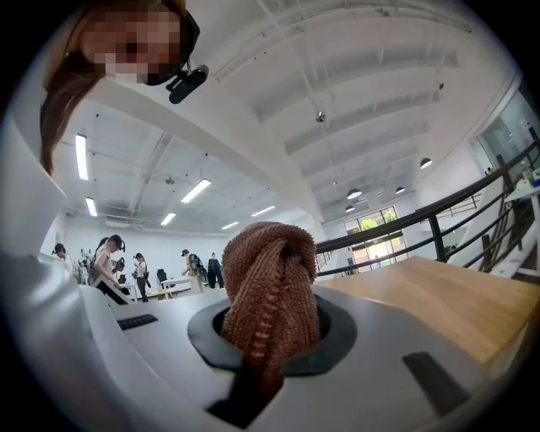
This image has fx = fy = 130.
Range to the surface at <343, 141> (meters)? Answer: approximately 3.44m
Please tell me the depth of the surface at <264, 203> as seen from the camera. [meters] Answer: approximately 6.81m
The surface at <343, 141> from the surface at <267, 119>, distance (meters)? Answer: approximately 2.64m
Which would the camera see as farther away: the surface at <191, 159> or the surface at <277, 99>? Answer: the surface at <191, 159>
What's the distance to the surface at <267, 119> from the camera position (meters)? Answer: approximately 2.35m
How long would a straight line from the surface at <191, 159> to the surface at <264, 203> be (meters)? Answer: approximately 4.30m
What's the range from the camera to the surface at <177, 221> (meters)? Answer: approximately 5.87m
